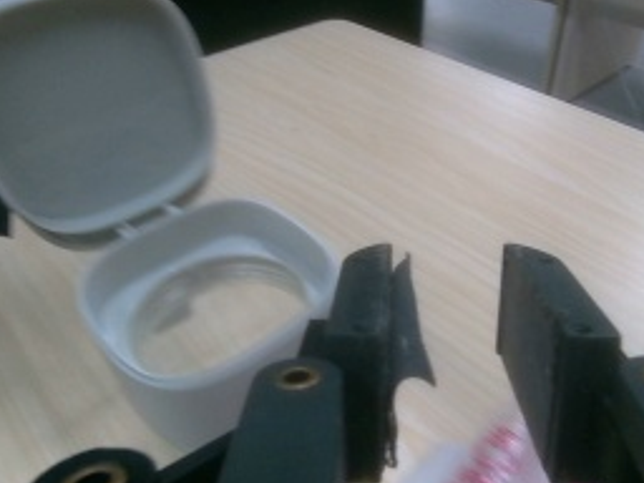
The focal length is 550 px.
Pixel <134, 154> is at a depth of 8 inches.
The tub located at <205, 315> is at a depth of 12 inches.
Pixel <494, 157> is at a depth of 16 inches.
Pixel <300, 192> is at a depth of 15 inches.
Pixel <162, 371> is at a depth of 11 inches.
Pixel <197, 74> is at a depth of 8 inches.
